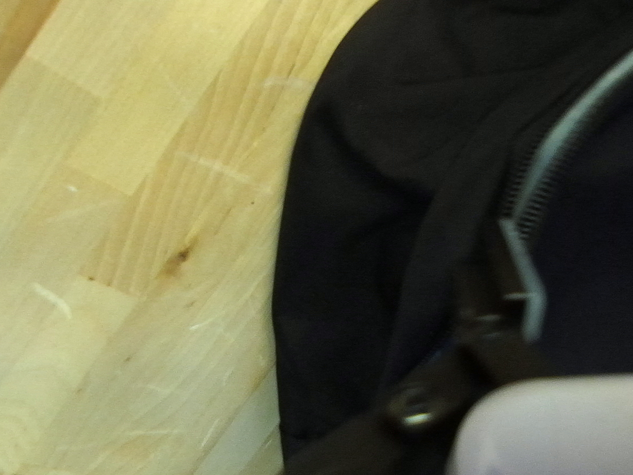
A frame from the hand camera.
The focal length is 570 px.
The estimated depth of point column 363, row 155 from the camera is 0.22 m.
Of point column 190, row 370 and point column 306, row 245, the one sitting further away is point column 190, row 370.
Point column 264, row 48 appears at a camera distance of 0.24 m.
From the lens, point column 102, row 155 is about 0.23 m away.
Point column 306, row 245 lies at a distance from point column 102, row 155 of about 0.09 m.
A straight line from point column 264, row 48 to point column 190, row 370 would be 0.16 m long.
